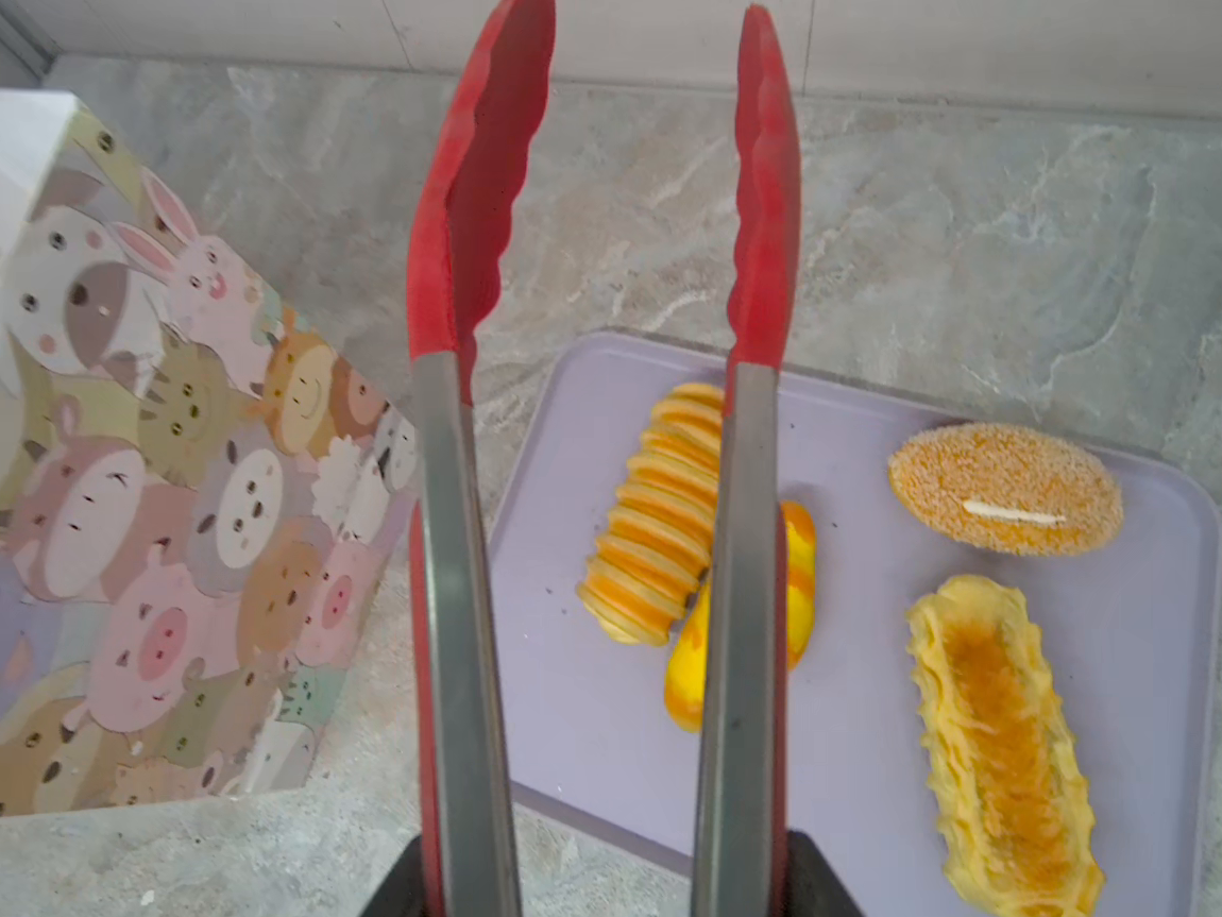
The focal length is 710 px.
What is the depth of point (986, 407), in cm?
42.4
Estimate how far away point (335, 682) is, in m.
0.422
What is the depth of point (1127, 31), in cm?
45.5
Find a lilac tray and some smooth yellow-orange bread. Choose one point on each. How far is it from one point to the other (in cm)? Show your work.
Lilac tray: at (604, 764), depth ≈ 39.0 cm
Smooth yellow-orange bread: at (1007, 781), depth ≈ 32.0 cm
Offset in the image plane ≈ 18.3 cm
Depth offset = 39.0 - 32.0 = 7.0 cm
Straight-line distance = sqrt(offset in the image plane^2 + depth offset^2) = sqrt(18.3^2 + 7.0^2) = 19.6 cm
